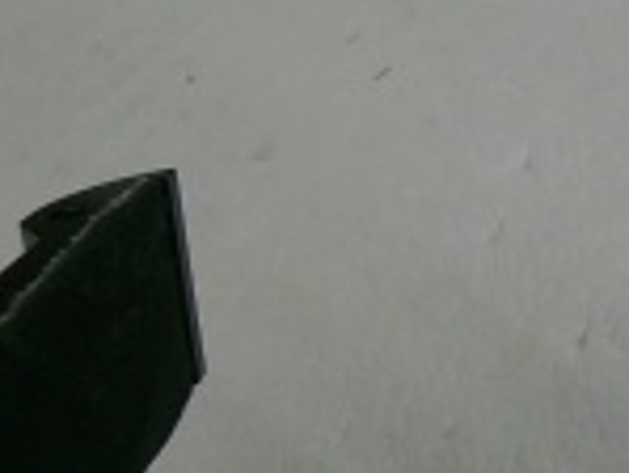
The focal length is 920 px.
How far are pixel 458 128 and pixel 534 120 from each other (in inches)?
0.64

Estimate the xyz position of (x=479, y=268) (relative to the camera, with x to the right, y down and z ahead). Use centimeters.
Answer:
(3.1, 0.6, 17.0)

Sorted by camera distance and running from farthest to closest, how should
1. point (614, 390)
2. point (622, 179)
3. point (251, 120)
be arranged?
point (251, 120)
point (622, 179)
point (614, 390)

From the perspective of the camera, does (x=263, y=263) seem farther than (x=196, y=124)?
No

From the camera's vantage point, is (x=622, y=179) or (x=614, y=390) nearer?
(x=614, y=390)

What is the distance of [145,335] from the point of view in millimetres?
89

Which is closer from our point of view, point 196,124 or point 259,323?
point 259,323

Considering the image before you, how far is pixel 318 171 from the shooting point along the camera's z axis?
19.3 centimetres

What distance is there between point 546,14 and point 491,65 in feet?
0.07

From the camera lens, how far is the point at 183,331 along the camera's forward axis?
0.10 metres

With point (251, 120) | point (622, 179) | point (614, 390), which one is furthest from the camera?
point (251, 120)

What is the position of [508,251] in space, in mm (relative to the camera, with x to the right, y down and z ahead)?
(37, 3, 171)

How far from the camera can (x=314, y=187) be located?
0.19 m

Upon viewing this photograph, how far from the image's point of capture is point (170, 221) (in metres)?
0.09

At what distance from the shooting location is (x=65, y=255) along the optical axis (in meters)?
0.08

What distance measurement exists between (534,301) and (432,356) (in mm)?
21

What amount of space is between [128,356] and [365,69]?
134mm

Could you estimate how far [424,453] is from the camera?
15.2cm

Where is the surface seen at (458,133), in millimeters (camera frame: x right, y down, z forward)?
(30, -22, 191)

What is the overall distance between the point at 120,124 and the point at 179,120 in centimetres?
1.3

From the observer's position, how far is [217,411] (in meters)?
0.17

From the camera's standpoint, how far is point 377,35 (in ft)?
0.70

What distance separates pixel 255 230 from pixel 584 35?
0.09m
